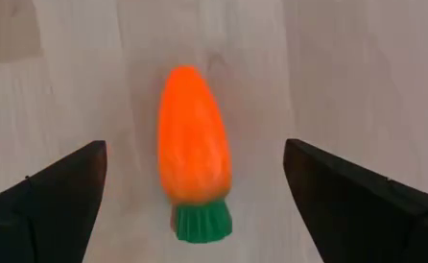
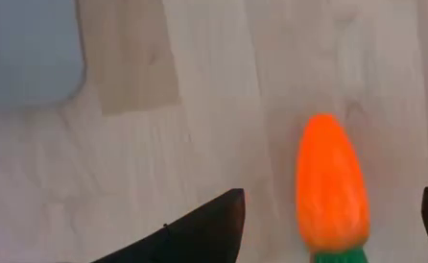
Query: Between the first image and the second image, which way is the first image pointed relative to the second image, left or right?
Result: right
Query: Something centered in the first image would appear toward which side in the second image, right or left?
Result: right
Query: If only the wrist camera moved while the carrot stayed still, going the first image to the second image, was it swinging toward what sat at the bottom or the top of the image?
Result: the top
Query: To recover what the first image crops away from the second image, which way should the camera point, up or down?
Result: up
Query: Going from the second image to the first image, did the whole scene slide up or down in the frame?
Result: up
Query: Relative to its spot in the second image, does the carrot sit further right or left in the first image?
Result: left
